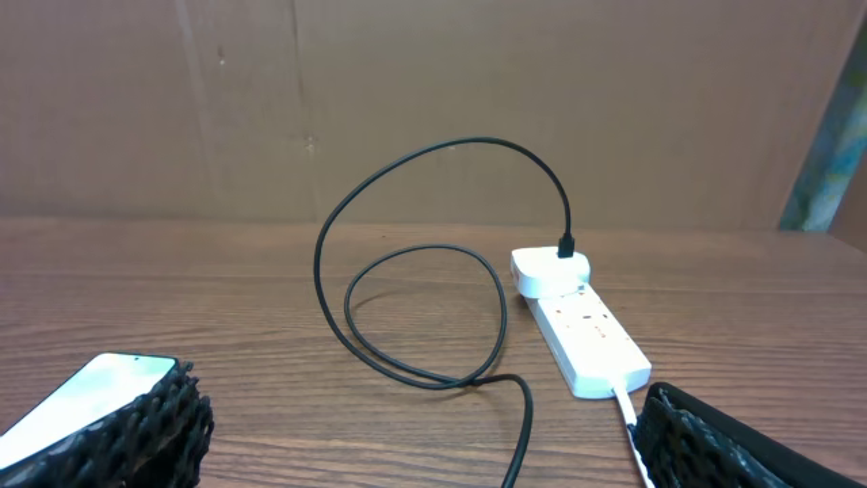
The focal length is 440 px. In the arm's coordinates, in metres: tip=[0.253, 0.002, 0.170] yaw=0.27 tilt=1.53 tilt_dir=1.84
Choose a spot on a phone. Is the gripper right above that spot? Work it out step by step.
Phone: at (118, 377)
Going straight down, the gripper lands: below the picture
Offset right in the picture ~ -0.245 m
Offset up in the picture ~ 0.188 m
Picture right, in the arm's axes = (cos(yaw), sin(yaw)) = (cos(0.27), sin(0.27)) = (0.964, 0.267)
Picture up, in the arm's axes = (-sin(yaw), cos(yaw)) = (-0.267, 0.964)
Move = offset right * picture right + offset up * picture up = -0.245 * (0.964, 0.267) + 0.188 * (-0.267, 0.964) = (-0.286, 0.116) m
Goal = tip + move = (0.253, 0.002) + (-0.286, 0.116) = (-0.033, 0.118) m
Length of the move = sqrt((-0.286)**2 + 0.116**2) = 0.309 m
Lined up (within 0.02 m)? 0.309 >= 0.02, so no
